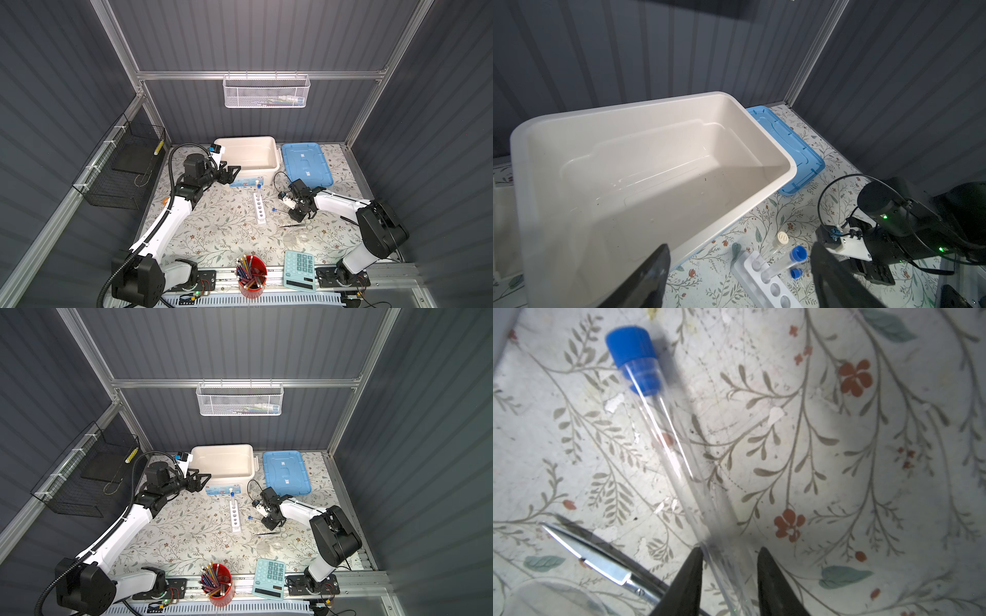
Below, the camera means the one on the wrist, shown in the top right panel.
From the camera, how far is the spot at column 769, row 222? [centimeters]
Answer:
approximately 41.2 centimeters
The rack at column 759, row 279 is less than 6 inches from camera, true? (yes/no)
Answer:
no
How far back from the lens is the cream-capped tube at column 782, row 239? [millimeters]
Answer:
approximately 220 millimeters
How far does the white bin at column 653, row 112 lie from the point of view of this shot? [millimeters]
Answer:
approximately 301 millimeters
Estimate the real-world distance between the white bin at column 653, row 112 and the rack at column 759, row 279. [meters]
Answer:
approximately 0.322 meters
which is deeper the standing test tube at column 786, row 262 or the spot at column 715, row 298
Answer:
the spot at column 715, row 298
